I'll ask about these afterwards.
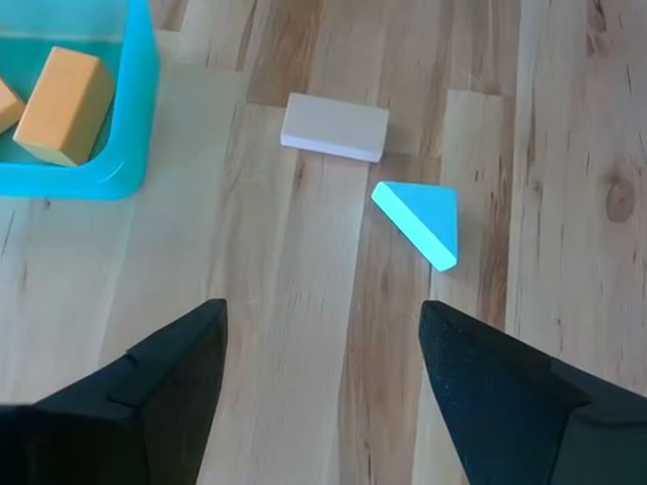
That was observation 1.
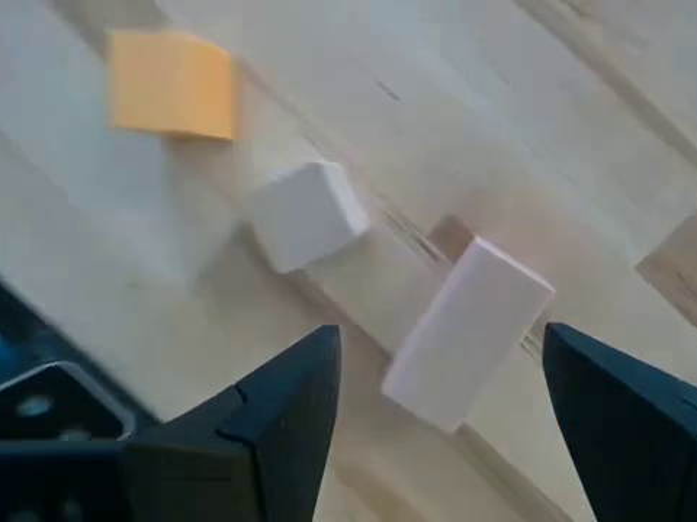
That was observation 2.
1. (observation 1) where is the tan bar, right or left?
Left.
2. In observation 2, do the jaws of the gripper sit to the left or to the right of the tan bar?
Left.
